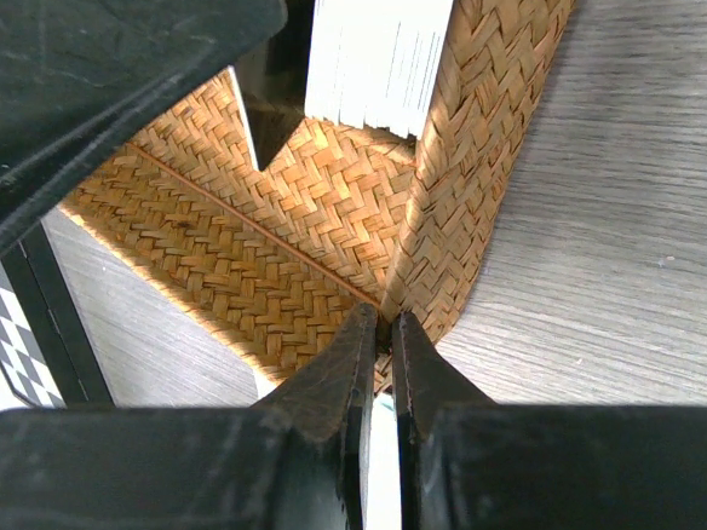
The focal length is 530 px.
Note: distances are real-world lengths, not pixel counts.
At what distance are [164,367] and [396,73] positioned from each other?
0.36 m

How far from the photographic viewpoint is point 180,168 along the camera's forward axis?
27.9 centimetres

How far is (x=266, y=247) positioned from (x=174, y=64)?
16.6 centimetres

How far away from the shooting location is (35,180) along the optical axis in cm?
7.8

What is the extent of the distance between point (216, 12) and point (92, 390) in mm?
498

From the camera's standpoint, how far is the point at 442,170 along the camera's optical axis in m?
0.11

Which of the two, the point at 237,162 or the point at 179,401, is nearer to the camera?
the point at 237,162

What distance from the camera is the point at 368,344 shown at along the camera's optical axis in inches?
4.57

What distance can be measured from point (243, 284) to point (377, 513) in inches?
5.22

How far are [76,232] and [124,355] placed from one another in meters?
0.11

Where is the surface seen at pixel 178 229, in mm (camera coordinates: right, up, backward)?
(-78, 16, -242)

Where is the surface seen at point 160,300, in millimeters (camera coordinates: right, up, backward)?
(-130, -24, -365)

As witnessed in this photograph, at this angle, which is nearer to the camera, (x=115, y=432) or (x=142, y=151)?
(x=115, y=432)

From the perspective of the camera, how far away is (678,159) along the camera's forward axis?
0.13 meters

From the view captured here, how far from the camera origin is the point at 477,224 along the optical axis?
0.15 meters

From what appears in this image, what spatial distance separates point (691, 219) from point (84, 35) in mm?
145

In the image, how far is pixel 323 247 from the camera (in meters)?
0.23

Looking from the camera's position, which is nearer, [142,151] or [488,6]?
[488,6]

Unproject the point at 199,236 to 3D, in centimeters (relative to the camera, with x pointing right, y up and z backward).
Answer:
(-6.9, 1.3, -24.1)

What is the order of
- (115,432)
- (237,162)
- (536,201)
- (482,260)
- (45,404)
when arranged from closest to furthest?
1. (115,432)
2. (536,201)
3. (482,260)
4. (237,162)
5. (45,404)

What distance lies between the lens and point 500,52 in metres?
0.11

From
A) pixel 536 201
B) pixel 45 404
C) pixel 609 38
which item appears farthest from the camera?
pixel 45 404

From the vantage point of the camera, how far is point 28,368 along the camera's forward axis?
0.51 metres
